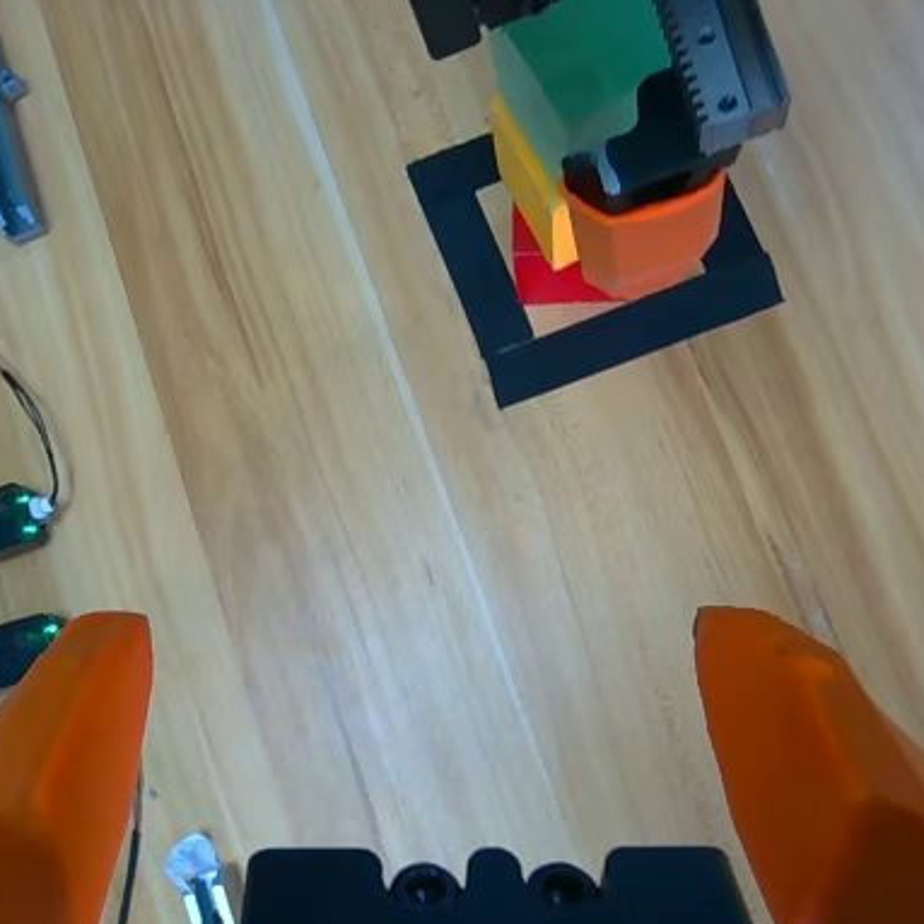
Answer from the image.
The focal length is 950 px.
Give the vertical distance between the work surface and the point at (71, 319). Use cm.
Its height is 0.0 centimeters.
